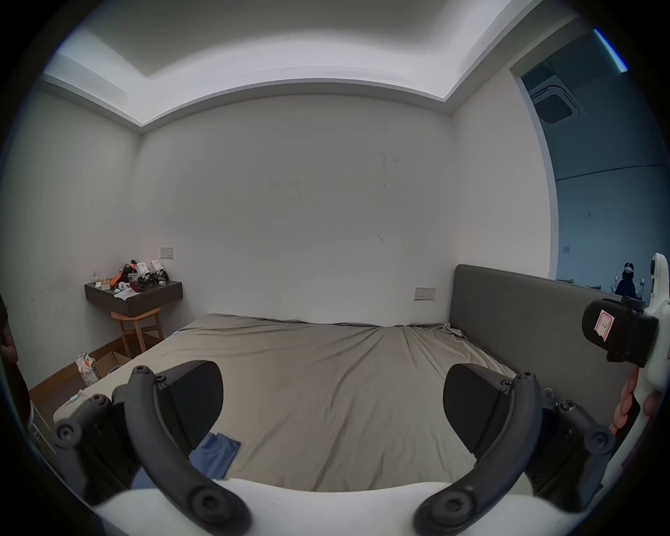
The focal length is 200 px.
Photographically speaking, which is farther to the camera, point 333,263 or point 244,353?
point 333,263

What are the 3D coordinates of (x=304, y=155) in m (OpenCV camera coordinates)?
(-0.228, -0.825, 1.287)

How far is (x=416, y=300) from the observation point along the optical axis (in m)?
1.43

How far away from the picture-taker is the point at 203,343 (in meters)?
0.93

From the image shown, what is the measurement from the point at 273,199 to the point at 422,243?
1.14 metres

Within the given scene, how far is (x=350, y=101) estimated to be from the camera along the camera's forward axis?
4.045 feet

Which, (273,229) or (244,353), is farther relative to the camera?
(273,229)

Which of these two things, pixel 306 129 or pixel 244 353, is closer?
pixel 244 353

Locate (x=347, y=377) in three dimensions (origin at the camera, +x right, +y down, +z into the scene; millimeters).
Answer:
(54, 487, 801)

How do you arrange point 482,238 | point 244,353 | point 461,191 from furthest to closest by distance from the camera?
1. point 461,191
2. point 482,238
3. point 244,353

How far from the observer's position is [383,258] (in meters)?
1.39

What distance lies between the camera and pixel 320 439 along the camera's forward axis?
0.46m

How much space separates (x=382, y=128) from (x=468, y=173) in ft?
2.48

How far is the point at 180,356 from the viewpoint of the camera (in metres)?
0.74

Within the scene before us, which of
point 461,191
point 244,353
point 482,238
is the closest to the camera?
point 244,353

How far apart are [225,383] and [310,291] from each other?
2.830 feet

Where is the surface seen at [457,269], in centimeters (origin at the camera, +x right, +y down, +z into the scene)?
(94.5, 0.6, 135.1)

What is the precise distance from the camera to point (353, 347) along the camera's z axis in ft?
3.57

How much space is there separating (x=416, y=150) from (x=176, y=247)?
212.2 cm

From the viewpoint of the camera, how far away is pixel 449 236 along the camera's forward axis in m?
1.38

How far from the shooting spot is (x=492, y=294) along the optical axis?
0.94m

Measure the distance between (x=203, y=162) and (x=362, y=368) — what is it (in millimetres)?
1873

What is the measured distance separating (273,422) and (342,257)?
1.08 metres
